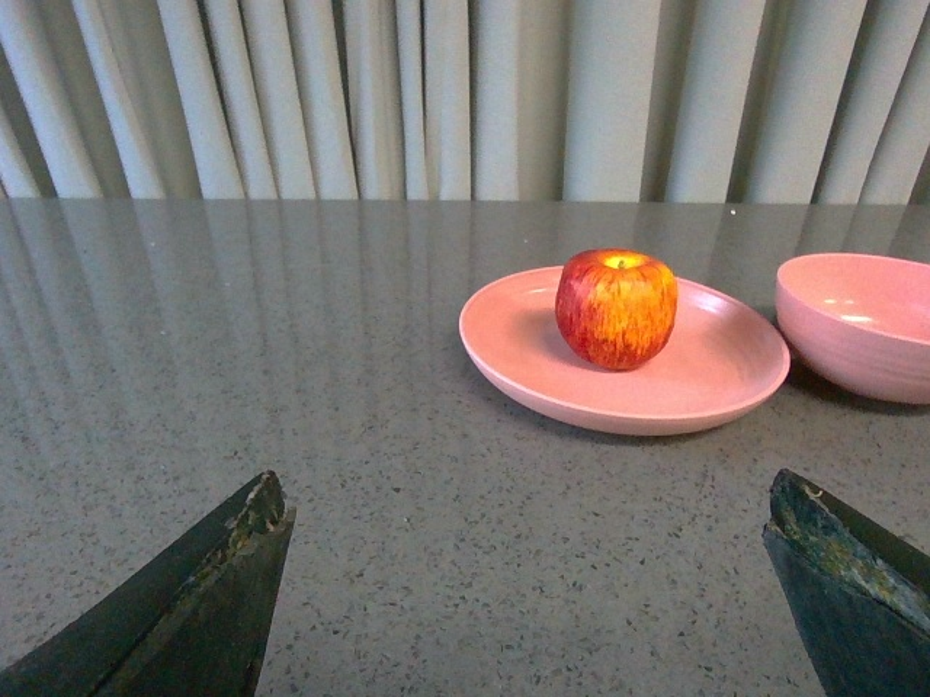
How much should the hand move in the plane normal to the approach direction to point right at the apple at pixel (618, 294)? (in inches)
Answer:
3.0 in right, 2.4 in down
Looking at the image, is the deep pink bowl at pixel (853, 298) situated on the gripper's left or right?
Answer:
right
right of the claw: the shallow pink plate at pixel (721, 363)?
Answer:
yes
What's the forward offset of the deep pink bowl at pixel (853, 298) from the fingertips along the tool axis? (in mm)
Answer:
about 282 mm
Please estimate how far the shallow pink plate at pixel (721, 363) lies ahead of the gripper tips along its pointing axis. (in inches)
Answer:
about 9.0 in
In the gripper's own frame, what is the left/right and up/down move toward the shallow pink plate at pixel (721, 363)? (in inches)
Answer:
5.9 in right, 4.4 in down
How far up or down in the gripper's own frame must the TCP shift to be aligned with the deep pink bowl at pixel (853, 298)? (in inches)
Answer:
3.6 in down
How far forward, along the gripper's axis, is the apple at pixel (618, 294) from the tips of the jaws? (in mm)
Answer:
about 215 mm
